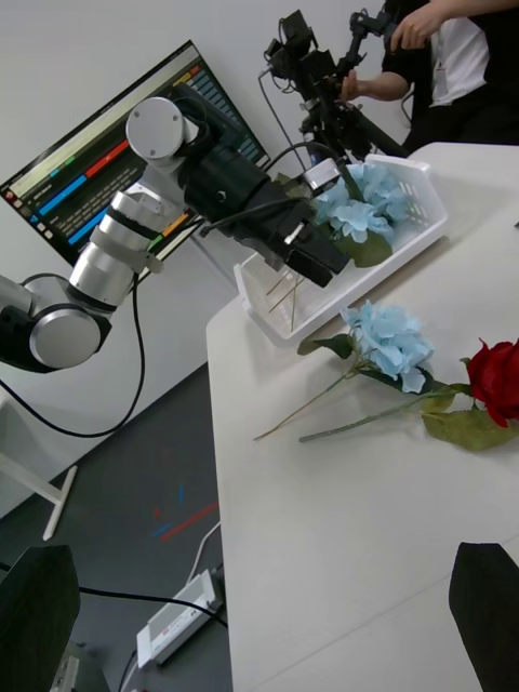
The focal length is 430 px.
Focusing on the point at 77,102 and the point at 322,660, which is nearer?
the point at 322,660

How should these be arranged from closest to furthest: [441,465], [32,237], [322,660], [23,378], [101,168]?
1. [322,660]
2. [441,465]
3. [101,168]
4. [32,237]
5. [23,378]

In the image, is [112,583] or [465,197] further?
[112,583]

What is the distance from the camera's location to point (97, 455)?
117.76 inches

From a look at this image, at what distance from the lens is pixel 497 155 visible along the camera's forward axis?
30.44 inches

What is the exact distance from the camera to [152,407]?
2.958 m

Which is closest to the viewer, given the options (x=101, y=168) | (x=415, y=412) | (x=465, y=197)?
(x=415, y=412)

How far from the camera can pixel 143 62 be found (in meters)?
2.020

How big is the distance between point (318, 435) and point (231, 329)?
49.6cm

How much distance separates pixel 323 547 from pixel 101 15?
238.4 centimetres

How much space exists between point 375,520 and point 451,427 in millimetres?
122

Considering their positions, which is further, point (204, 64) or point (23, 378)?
point (23, 378)

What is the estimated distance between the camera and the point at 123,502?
2336 mm

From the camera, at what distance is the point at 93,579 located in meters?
2.014

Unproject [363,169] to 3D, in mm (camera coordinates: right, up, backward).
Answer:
(200, 325, -771)

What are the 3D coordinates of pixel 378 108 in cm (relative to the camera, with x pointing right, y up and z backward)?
(71.1, 136.1, -239.9)

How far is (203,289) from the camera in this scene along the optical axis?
2620 millimetres

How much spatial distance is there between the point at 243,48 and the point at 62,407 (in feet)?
7.772

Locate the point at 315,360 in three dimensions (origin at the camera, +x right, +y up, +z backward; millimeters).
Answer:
(100, -21, -696)

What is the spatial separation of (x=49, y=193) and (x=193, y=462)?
1405 mm

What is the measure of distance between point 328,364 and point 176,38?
207.1 centimetres

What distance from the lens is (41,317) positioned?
498 millimetres

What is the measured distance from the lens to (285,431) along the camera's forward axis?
0.617 meters
